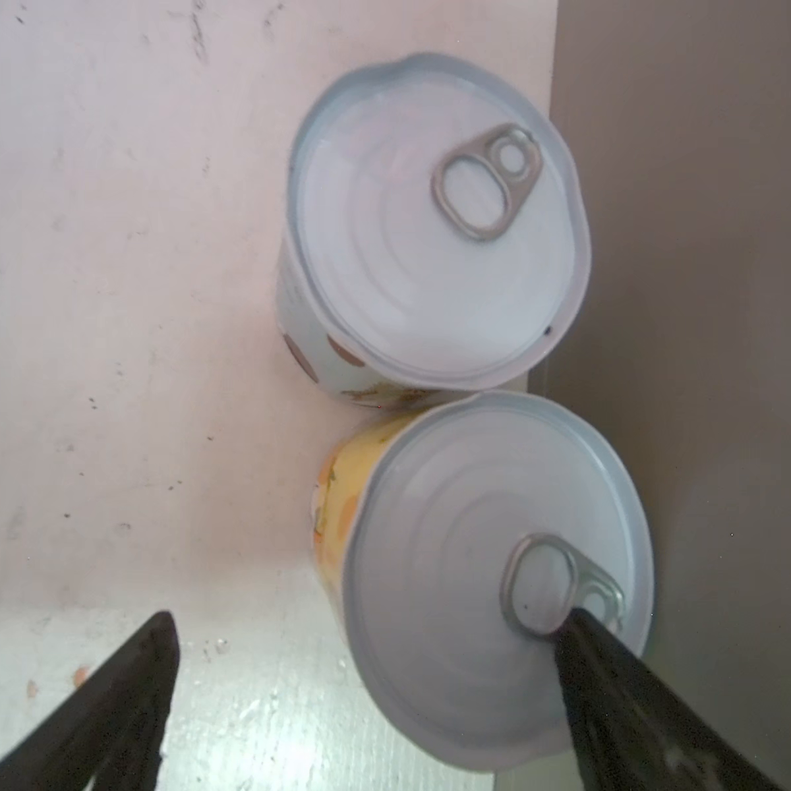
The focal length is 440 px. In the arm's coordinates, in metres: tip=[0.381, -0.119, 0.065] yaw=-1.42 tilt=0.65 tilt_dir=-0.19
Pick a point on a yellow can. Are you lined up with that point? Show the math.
Yellow can: pixel (493, 582)
Spot straight below the gripper: (359, 643)
Gap right in the image ≈ 0.028 m
Gap up in the image ≈ 0.011 m
Image right, in the arm's axes = (cos(yaw), sin(yaw)) = (cos(-1.42), sin(-1.42)) = (0.150, -0.989)
Image up, in the arm's axes = (-sin(yaw), cos(yaw)) = (0.989, 0.150)
Move = gap right × image right + gap up × image up = 0.028 × (0.150, -0.989) + 0.011 × (0.989, 0.150) = (0.015, -0.026) m
New position = tip + move = (0.381, -0.119) + (0.015, -0.026) = (0.396, -0.145) m
Distance to move = √(0.015² + (-0.026)²) = 0.030 m
Lined up (within 0.02 m)? 0.030 ≥ 0.02, so no
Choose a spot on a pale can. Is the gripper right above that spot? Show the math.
Pale can: pixel (439, 226)
Spot straight below the gripper: (359, 643)
Gap right in the image ≈ 0.017 m
Gap up in the image ≈ 0.085 m
Image right, in the arm's axes = (cos(yaw), sin(yaw)) = (cos(-1.42), sin(-1.42)) = (0.150, -0.989)
Image up, in the arm's axes = (-sin(yaw), cos(yaw)) = (0.989, 0.150)
Move = gap right × image right + gap up × image up = 0.017 × (0.150, -0.989) + 0.085 × (0.989, 0.150) = (0.087, -0.004) m
New position = tip + move = (0.381, -0.119) + (0.087, -0.004) = (0.468, -0.123) m
Distance to move = √(0.087² + (-0.004)²) = 0.087 m
Lined up (within 0.02 m)? 0.087 ≥ 0.02, so no
